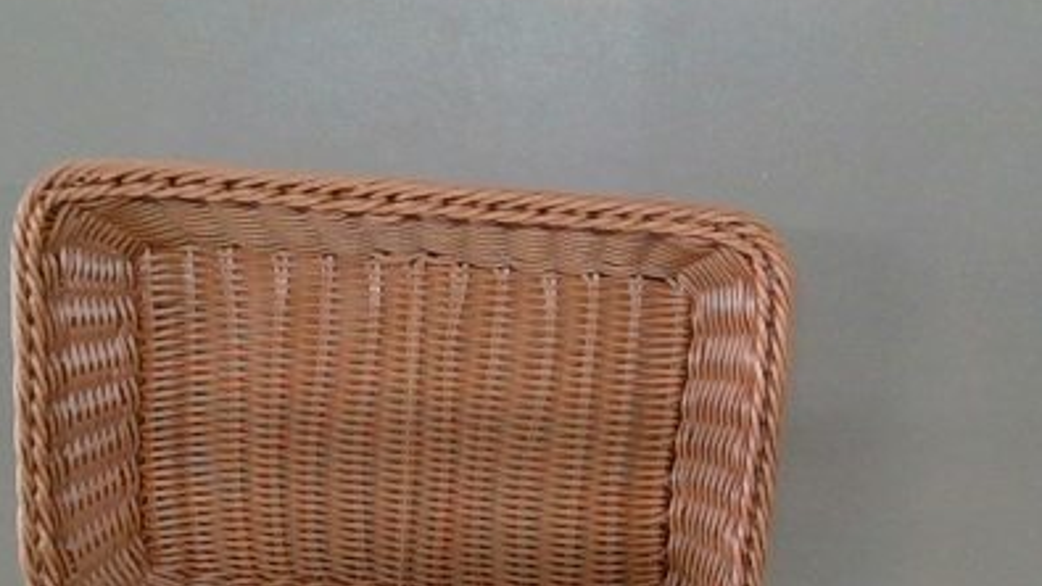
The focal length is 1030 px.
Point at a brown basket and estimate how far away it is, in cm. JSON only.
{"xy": [423, 444], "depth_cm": 51.7}
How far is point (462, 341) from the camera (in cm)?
50.5
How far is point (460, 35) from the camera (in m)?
0.48
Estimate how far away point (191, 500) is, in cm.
52.2
